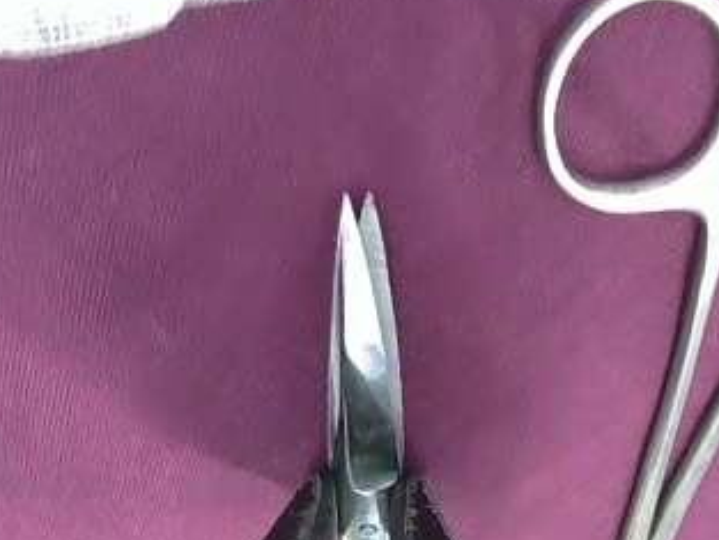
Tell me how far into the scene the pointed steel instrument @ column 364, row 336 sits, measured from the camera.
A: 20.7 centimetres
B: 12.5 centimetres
B
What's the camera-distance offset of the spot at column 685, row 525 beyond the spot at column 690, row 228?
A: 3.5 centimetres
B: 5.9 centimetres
A
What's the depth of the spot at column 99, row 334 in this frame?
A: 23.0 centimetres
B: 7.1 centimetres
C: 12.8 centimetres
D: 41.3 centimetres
C
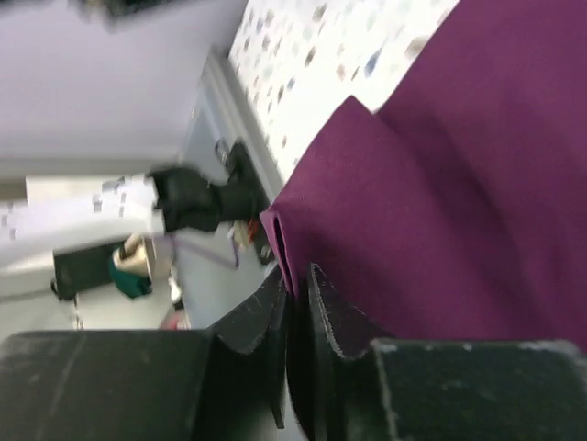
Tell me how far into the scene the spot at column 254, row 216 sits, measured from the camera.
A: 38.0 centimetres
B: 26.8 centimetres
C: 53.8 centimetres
C
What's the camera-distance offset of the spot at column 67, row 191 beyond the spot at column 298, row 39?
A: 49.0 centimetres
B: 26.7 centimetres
B
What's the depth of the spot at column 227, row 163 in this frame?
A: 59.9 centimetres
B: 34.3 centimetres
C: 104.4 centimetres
A
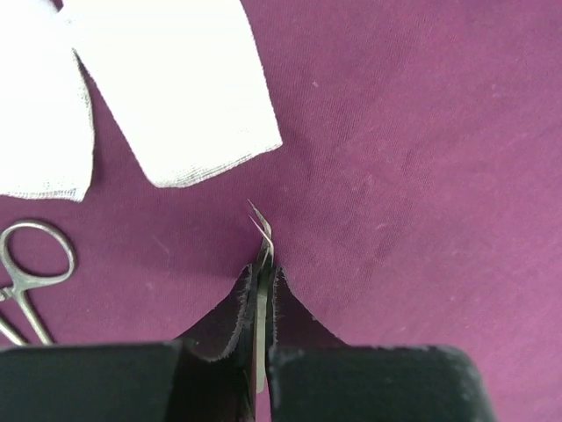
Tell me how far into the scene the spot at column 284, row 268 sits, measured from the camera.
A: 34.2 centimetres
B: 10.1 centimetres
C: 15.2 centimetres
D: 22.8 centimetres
C
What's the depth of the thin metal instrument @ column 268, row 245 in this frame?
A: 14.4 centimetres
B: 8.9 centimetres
A
